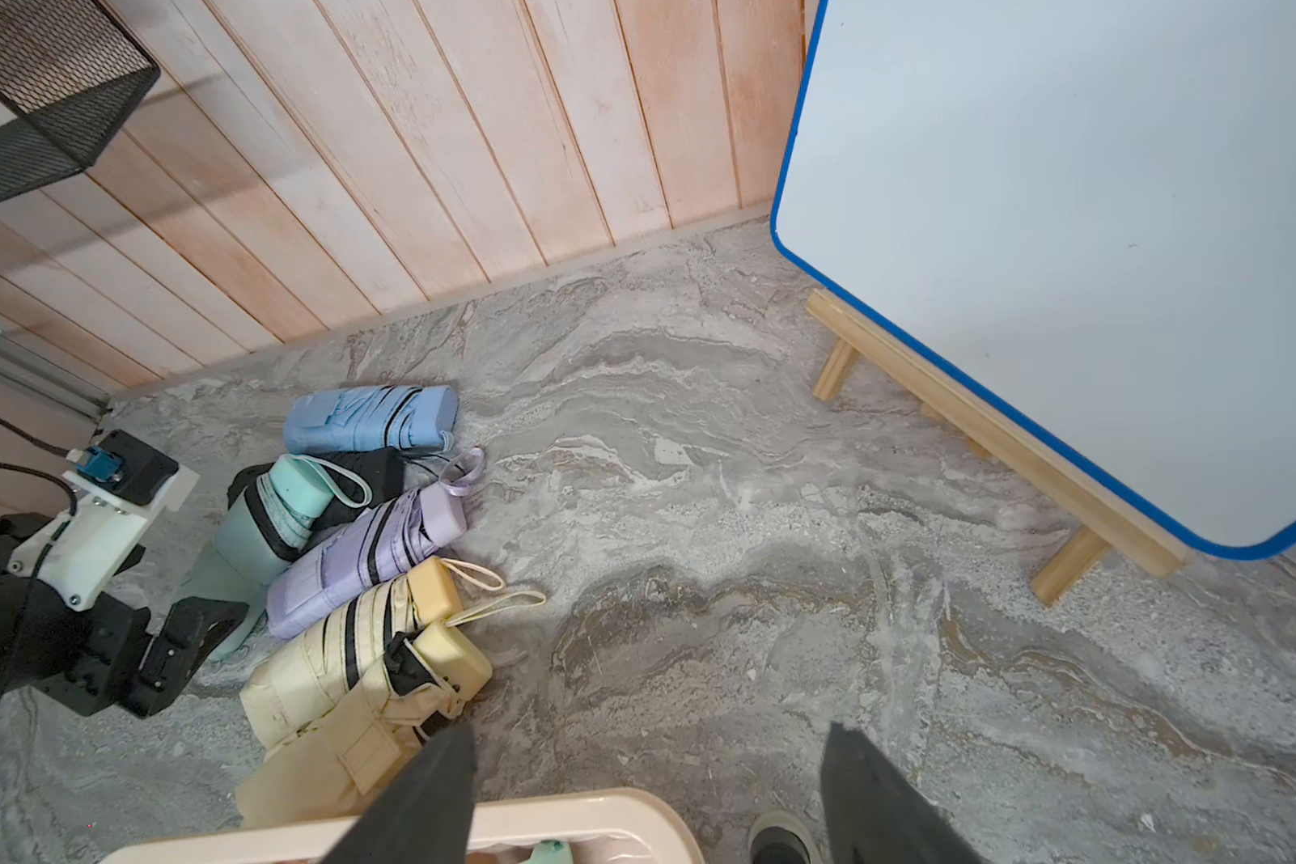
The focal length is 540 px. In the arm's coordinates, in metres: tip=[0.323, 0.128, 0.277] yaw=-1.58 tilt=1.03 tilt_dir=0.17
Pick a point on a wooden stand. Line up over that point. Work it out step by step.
Wooden stand: pixel (1117, 528)
Spot straight below the gripper: (785, 785)
Error right in the image ≈ 0.169 m
Error up in the image ≈ 0.095 m
Image right, in the arm's axes = (cos(yaw), sin(yaw)) = (cos(-1.58), sin(-1.58)) = (-0.009, -1.000)
Image up, in the arm's axes = (-sin(yaw), cos(yaw)) = (1.000, -0.009)
Move = error right * image right + error up * image up = 0.169 * (-0.009, -1.000) + 0.095 * (1.000, -0.009) = (0.093, -0.170) m
Target = tip + move = (0.323, 0.128) + (0.093, -0.170) = (0.416, -0.042) m
Distance to move = sqrt(0.093^2 + (-0.170)^2) = 0.194 m
Already lined up (within 0.02 m)? 0.194 >= 0.02, so no
